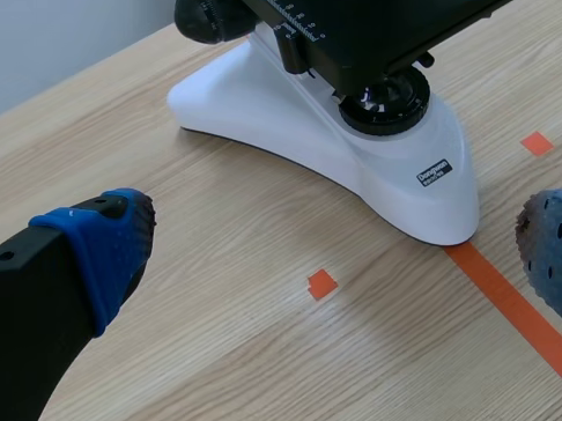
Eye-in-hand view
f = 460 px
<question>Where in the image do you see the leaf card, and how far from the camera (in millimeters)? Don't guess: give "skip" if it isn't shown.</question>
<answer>skip</answer>
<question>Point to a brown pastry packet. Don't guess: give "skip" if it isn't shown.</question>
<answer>skip</answer>
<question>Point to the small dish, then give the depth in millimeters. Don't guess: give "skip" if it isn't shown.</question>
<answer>skip</answer>
